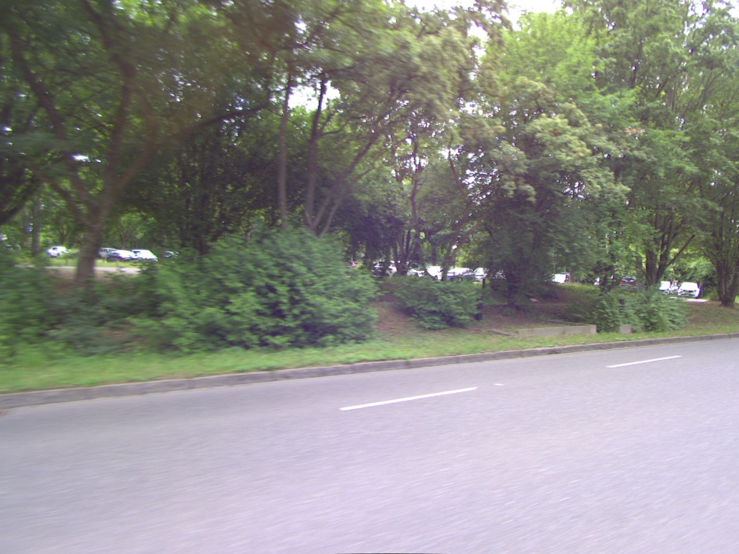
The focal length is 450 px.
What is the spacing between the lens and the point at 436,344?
1004cm

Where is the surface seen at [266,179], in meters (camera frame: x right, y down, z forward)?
(-4.30, -3.90, 19.30)

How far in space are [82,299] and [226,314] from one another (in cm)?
309

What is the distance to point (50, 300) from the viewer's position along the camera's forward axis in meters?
9.03

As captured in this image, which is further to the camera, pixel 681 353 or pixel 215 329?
pixel 681 353

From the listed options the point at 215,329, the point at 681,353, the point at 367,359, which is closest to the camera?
the point at 367,359

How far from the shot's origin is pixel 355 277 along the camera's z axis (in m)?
12.4

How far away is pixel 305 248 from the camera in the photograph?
10531mm

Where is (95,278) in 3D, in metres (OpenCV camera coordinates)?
(-5.78, 0.04, 9.95)

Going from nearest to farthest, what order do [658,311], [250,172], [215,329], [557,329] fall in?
1. [215,329]
2. [557,329]
3. [658,311]
4. [250,172]

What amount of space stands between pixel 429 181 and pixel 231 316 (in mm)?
10018

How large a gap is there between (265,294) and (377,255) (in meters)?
12.0

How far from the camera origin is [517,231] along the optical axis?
14.5m

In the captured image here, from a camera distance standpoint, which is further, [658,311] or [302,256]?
[658,311]

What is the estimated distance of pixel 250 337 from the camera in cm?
932

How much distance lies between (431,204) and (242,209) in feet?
24.8

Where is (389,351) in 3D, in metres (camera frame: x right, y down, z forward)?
(0.39, 1.39, 8.81)

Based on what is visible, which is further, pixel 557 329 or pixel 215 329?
pixel 557 329

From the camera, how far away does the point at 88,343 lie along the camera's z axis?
28.1ft

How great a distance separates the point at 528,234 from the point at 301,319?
729 centimetres

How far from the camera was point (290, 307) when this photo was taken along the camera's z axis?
9905 millimetres

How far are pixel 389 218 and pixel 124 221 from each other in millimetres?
9960

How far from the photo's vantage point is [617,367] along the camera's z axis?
8062mm
